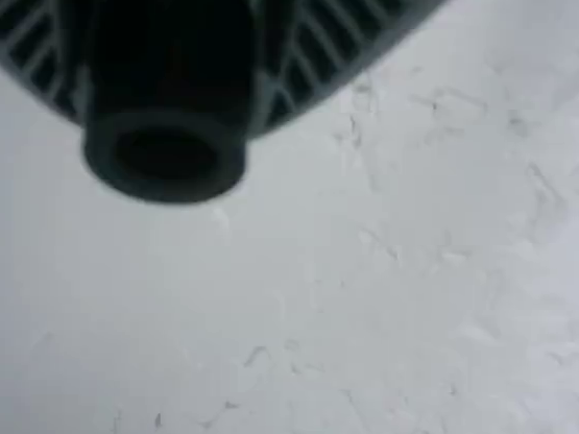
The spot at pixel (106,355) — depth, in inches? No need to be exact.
9 inches or so.
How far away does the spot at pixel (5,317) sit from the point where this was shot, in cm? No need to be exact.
Roughly 24 centimetres.
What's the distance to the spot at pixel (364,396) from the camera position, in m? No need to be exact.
0.24 metres, roughly.
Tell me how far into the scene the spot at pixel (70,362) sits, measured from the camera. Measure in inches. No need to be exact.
Maybe 9 inches.
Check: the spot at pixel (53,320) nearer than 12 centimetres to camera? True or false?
False
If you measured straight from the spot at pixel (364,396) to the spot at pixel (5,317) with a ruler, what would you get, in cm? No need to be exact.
About 19 centimetres.
